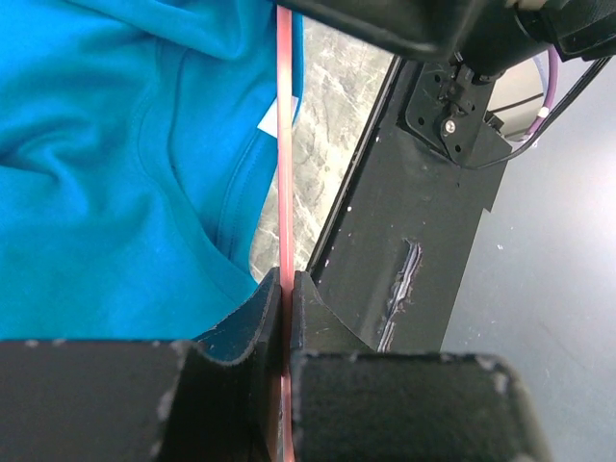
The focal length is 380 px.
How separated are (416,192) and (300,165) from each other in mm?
95

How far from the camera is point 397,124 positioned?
28.4 cm

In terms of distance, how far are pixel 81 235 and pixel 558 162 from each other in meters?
0.40

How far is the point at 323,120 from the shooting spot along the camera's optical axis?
26.1cm

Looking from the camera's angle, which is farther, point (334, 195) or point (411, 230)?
point (411, 230)

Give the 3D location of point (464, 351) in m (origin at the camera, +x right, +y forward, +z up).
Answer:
(0.127, 0.302, -0.095)

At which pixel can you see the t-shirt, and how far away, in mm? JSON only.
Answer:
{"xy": [115, 173], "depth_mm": 165}

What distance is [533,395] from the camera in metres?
0.32

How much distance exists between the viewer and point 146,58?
0.17 meters

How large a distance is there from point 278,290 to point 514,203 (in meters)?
0.29

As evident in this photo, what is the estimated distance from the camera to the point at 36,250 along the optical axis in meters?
0.14

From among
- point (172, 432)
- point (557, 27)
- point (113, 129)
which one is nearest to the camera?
point (172, 432)

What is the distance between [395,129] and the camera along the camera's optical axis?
0.931 feet

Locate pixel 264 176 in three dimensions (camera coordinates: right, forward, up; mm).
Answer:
(-26, 227, 34)

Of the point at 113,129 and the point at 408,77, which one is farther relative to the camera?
the point at 408,77

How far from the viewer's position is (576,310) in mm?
356

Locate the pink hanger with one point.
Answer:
[284, 143]

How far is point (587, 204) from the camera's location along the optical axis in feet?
1.22

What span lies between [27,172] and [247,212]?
111 mm
